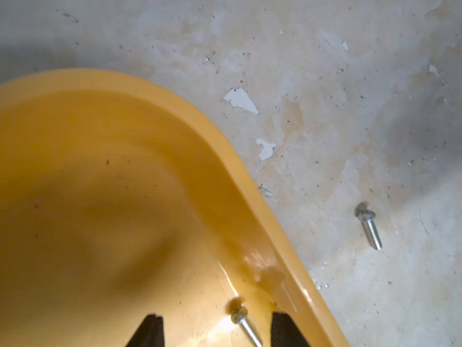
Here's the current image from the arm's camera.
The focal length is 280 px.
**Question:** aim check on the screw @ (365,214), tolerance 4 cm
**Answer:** No.

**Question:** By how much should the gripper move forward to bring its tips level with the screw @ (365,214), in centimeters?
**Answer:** 7.5 cm.

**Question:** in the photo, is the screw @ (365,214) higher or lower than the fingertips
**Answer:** Higher.

